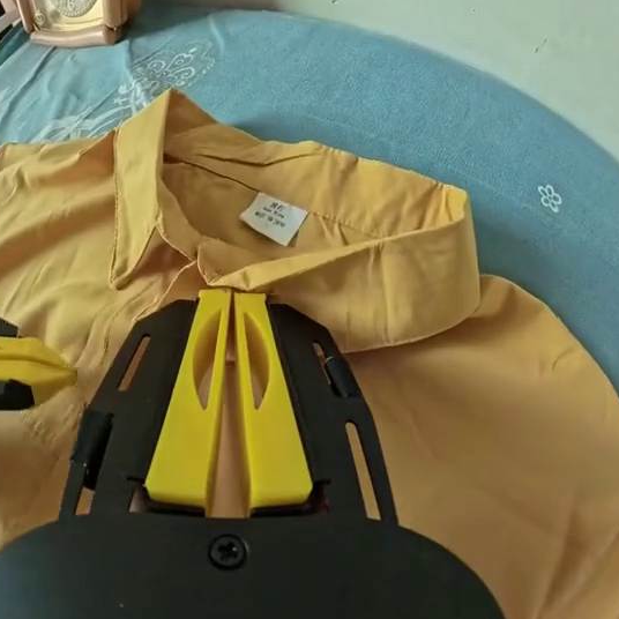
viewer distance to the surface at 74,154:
23.5 cm.
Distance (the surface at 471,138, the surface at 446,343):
18.4 cm.
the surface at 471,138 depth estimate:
24.7 cm.
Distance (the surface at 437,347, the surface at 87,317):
23.0 cm.
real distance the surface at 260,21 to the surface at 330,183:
32.3 cm.
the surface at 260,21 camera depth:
32.4 cm.
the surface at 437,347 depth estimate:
18.7 cm.
